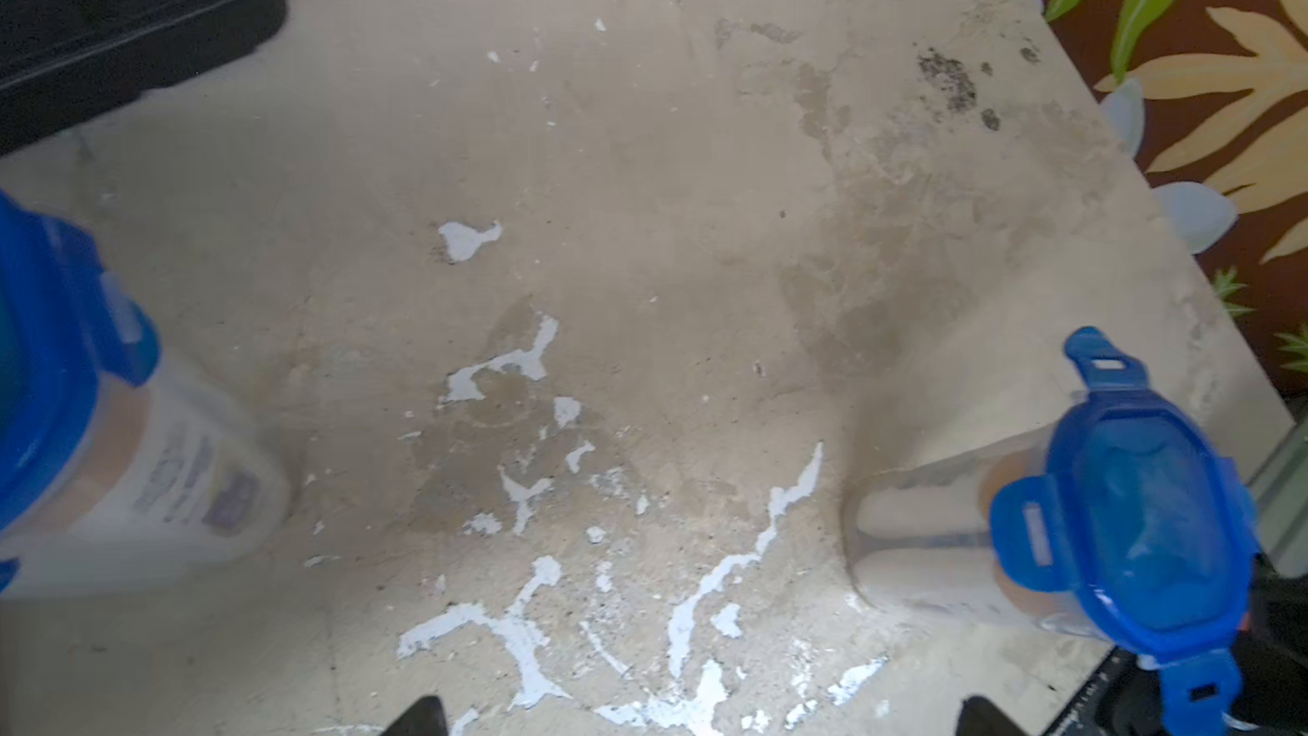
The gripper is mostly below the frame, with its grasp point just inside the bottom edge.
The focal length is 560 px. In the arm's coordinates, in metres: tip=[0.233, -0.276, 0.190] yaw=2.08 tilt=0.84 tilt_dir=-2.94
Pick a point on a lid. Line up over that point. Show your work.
Lid: pixel (1126, 529)
Spot straight below the gripper: (578, 658)
Error right in the image ≈ 0.152 m
Error up in the image ≈ 0.041 m
Image right, in the arm's axes = (cos(yaw), sin(yaw)) = (cos(2.08), sin(2.08)) = (-0.487, 0.873)
Image up, in the arm's axes = (-sin(yaw), cos(yaw)) = (-0.873, -0.487)
Move = error right × image right + error up × image up = 0.152 × (-0.487, 0.873) + 0.041 × (-0.873, -0.487) = (-0.110, 0.113) m
New position = tip + move = (0.233, -0.276) + (-0.110, 0.113) = (0.123, -0.163) m
Distance to move = √((-0.110)² + 0.113²) = 0.158 m
Lined up already (within 0.02 m)? 0.158 ≥ 0.02, so no
